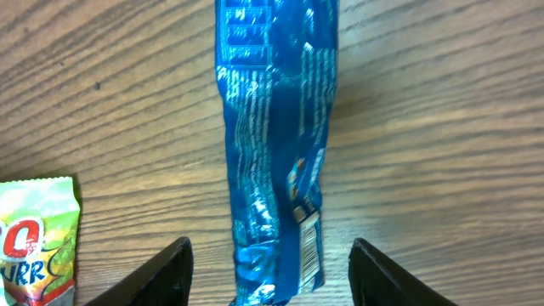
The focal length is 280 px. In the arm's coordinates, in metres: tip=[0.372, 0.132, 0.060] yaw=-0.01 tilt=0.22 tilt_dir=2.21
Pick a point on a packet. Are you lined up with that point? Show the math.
Packet: pixel (38, 203)
Spot straight below the gripper: (286, 180)
Error right in the image ≈ -0.158 m
Error up in the image ≈ -0.020 m
Image right, in the arm's axes = (cos(yaw), sin(yaw)) = (cos(-0.01), sin(-0.01)) = (1.000, -0.010)
Image up, in the arm's axes = (-sin(yaw), cos(yaw)) = (0.010, 1.000)
Move = error right × image right + error up × image up = -0.158 × (1.000, -0.010) + (-0.020) × (0.010, 1.000) = (-0.158, -0.018) m
Goal = tip + move = (0.372, 0.132) + (-0.158, -0.018) = (0.214, 0.114) m
Distance to move = √((-0.158)² + (-0.018)²) = 0.159 m
Lined up (within 0.02 m)? 0.159 ≥ 0.02, so no
